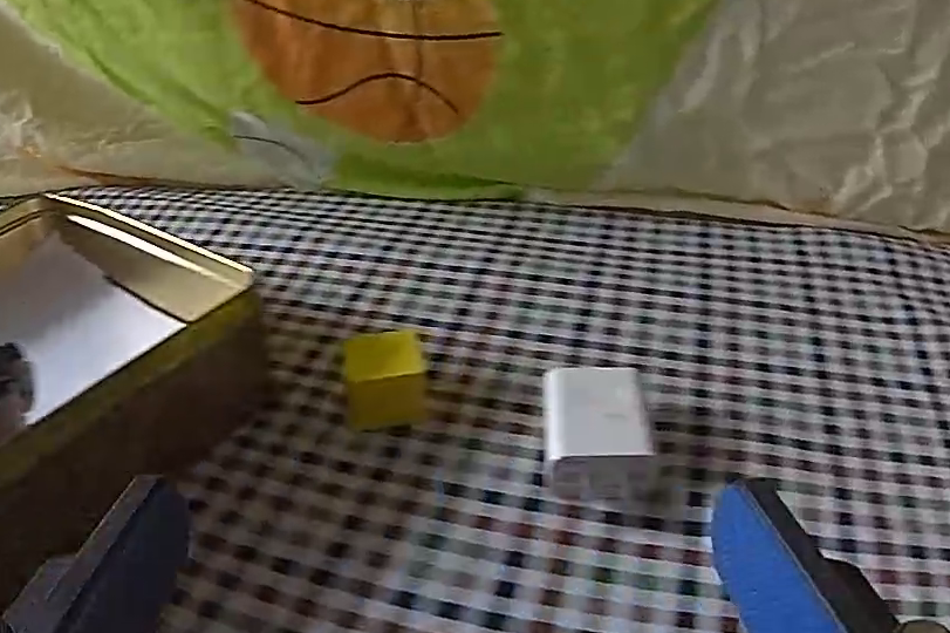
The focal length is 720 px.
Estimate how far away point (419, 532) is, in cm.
22.3
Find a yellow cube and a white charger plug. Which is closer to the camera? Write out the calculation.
Yellow cube: at (383, 376), depth ≈ 25.8 cm
White charger plug: at (596, 433), depth ≈ 23.2 cm
Depths: 23.2 < 25.8
Closer: white charger plug
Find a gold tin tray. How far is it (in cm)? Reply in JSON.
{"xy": [156, 260], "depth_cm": 31.7}
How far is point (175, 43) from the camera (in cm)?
39.6
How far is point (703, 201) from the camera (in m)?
0.397
